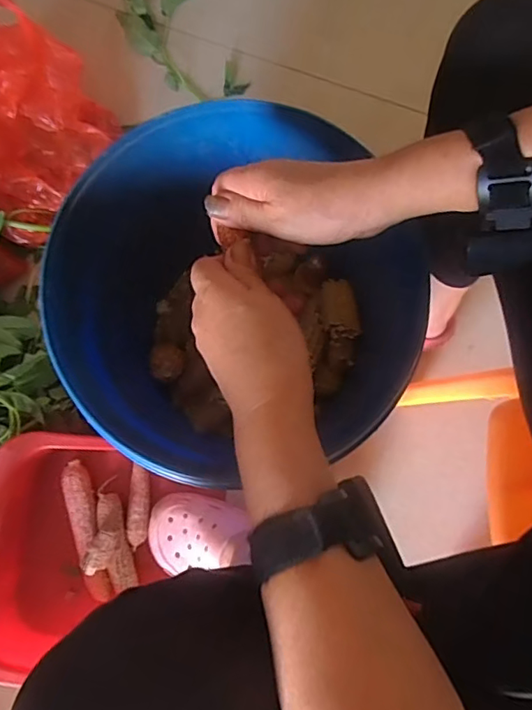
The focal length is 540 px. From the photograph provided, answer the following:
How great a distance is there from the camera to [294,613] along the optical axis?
0.26 meters

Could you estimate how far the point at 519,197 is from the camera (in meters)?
0.32

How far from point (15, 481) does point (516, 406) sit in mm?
569

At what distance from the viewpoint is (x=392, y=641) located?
0.849ft

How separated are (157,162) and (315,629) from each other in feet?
1.31

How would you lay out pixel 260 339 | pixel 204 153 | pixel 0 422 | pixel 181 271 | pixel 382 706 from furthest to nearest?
pixel 181 271
pixel 0 422
pixel 204 153
pixel 260 339
pixel 382 706

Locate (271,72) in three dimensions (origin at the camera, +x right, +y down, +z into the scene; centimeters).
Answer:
(1.0, -47.4, 87.9)

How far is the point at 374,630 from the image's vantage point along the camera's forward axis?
25.7 cm

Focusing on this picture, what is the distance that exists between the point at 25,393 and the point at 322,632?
563 mm

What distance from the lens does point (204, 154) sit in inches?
19.86

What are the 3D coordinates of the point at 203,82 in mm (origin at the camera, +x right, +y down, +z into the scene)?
(-103, -450, 866)

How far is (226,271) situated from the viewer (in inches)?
14.15

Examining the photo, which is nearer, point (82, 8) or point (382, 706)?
point (382, 706)

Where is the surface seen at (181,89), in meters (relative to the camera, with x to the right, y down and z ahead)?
(-0.139, -0.435, 0.861)

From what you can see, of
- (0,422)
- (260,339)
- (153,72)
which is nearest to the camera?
(260,339)

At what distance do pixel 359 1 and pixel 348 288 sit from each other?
2.169 ft

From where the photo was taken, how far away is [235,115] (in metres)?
0.45

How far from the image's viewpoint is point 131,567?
0.72m

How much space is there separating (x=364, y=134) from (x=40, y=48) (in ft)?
1.74

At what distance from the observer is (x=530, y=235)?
1.132ft

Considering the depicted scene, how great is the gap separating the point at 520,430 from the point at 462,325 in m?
0.32

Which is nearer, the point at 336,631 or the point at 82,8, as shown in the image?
the point at 336,631

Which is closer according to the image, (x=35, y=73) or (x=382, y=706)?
(x=382, y=706)
